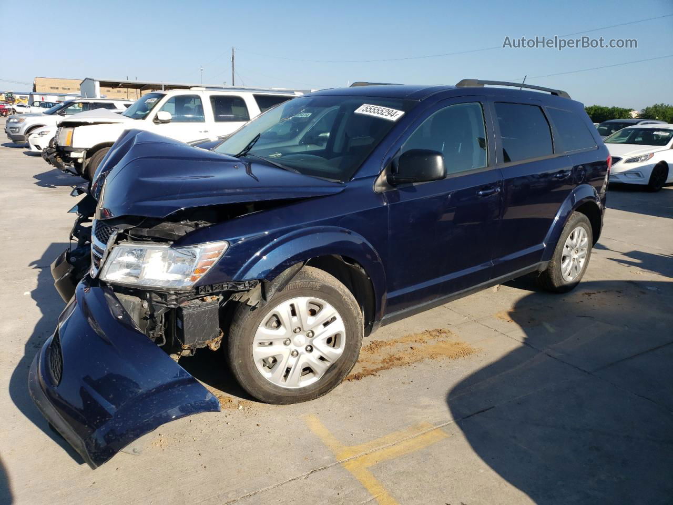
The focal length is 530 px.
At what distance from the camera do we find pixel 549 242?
4699mm

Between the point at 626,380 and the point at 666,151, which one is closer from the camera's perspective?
the point at 626,380

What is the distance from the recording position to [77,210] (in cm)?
387

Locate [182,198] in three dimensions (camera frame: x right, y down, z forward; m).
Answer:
(-0.77, -0.27, 2.65)

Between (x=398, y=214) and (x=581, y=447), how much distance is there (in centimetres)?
168

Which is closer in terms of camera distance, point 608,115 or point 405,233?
point 405,233

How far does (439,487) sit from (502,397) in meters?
1.00

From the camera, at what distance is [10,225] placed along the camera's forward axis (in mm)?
7148

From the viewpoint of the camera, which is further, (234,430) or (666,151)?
(666,151)

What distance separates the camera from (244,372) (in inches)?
114

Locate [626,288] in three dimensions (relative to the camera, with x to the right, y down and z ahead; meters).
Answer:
(3.06, 0.37, 5.61)

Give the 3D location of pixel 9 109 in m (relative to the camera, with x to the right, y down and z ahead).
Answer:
(-27.21, -11.93, 44.25)

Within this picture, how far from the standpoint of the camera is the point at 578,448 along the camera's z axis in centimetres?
290

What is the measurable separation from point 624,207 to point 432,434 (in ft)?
31.0

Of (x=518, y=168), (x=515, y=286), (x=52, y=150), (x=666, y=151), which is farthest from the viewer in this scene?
(x=666, y=151)

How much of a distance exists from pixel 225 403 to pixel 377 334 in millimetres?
1470

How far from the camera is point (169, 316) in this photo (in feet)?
9.09

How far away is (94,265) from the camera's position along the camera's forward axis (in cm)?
300

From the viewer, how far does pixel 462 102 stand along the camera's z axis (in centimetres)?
391

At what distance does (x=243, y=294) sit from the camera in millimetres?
2816

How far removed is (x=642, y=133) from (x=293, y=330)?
1343 cm

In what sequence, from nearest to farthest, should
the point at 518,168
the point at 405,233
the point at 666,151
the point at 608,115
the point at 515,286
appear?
the point at 405,233, the point at 518,168, the point at 515,286, the point at 666,151, the point at 608,115

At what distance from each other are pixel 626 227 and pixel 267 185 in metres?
7.69
